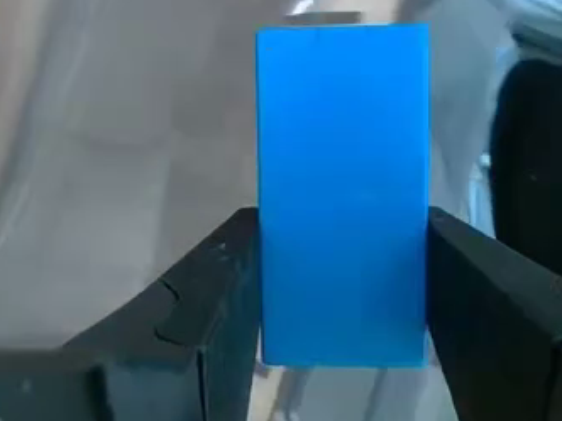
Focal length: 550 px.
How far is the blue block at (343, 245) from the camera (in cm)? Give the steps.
True size ≈ 5.6 cm
Edge pixels: (343, 26), (343, 366)
Apparent size = 366 − 26 = 340 px
Distance = focal length × true size ÷ apparent size = 550 × 5.6 ÷ 340 = 9.1 cm
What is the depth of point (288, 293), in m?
0.091
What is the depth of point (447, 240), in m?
0.086
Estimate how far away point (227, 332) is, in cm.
6.9
